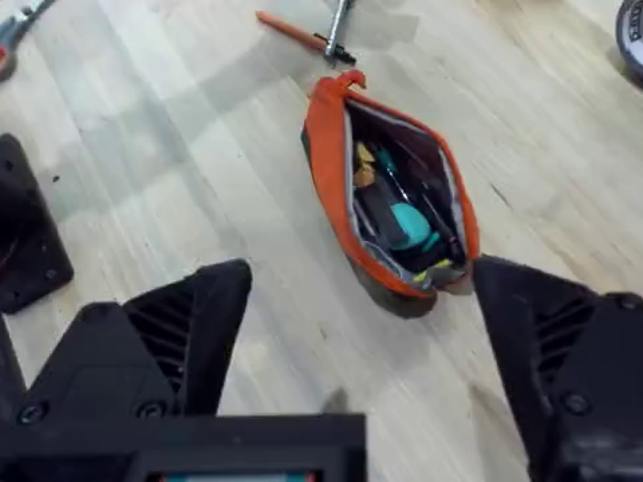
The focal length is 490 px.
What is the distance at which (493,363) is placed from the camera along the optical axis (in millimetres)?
395

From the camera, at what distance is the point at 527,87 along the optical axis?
0.500 meters

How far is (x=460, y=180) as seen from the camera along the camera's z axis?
36.9cm

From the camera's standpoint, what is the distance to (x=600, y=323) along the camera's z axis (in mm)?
126

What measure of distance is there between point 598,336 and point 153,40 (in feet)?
1.992

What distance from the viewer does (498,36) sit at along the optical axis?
53.3cm

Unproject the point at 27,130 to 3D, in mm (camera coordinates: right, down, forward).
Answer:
(-324, -123, 565)

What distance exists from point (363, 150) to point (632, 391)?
366mm

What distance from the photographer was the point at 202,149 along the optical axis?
0.523 m

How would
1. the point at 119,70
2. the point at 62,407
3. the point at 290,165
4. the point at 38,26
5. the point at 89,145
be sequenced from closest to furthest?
the point at 62,407 → the point at 290,165 → the point at 89,145 → the point at 119,70 → the point at 38,26

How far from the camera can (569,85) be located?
0.494m

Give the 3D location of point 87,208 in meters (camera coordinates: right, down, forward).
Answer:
(-0.235, -0.033, 0.512)

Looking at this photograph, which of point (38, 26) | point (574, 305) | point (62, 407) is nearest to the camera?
point (62, 407)

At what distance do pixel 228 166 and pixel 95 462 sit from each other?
1.411ft

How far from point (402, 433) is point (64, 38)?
59.6 centimetres

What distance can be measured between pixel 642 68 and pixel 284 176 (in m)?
0.373

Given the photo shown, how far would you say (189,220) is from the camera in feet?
1.608

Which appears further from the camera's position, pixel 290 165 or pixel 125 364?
pixel 290 165

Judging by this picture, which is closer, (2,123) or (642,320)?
(642,320)

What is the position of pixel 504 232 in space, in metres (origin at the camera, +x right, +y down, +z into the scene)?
(0.168, -0.008, 0.439)

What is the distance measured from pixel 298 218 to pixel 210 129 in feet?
0.488

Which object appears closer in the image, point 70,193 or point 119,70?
point 70,193

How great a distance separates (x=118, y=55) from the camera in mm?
594
